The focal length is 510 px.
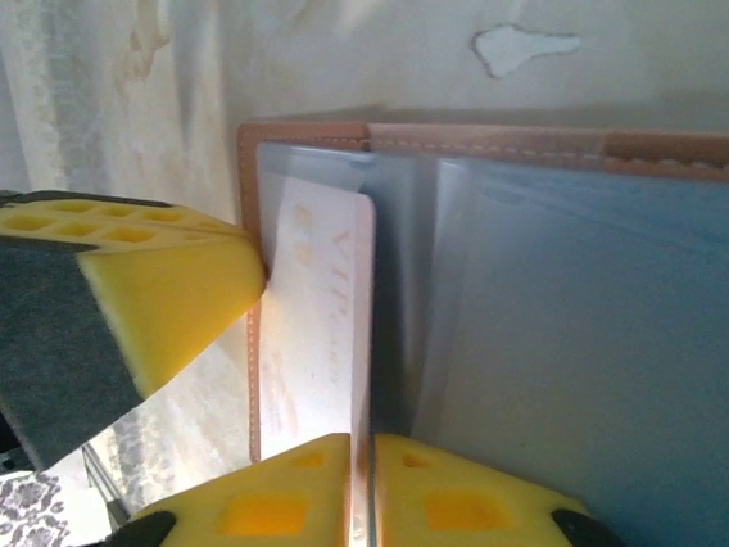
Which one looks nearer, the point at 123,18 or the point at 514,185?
the point at 514,185

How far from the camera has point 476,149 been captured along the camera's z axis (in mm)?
74

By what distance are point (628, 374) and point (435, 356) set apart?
33 mm

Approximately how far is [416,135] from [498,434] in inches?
1.97

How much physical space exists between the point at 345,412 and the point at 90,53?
0.799 feet

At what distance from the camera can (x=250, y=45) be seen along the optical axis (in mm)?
124

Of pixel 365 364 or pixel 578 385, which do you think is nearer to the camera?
pixel 578 385

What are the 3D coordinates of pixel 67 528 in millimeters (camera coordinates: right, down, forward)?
(-386, 331, 653)

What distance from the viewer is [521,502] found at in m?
0.067

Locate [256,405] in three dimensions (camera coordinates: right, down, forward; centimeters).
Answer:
(-3.3, 4.0, 15.5)

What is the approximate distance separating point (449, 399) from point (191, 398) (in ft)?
0.541

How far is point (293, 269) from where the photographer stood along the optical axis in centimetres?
11.9

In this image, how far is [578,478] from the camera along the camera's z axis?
0.228ft

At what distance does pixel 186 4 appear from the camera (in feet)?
0.493

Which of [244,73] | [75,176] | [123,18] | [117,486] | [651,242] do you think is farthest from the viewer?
[117,486]

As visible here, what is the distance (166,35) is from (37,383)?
120 millimetres

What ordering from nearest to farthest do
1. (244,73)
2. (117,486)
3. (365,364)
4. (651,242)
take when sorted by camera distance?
1. (651,242)
2. (365,364)
3. (244,73)
4. (117,486)

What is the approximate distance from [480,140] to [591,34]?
0.020 m

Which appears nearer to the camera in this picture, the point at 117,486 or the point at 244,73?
the point at 244,73

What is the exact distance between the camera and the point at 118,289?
0.340 feet

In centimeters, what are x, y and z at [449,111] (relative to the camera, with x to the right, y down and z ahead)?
(1.3, -2.6, 7.9)

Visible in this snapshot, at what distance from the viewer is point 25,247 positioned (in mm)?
100

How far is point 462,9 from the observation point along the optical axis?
74 millimetres
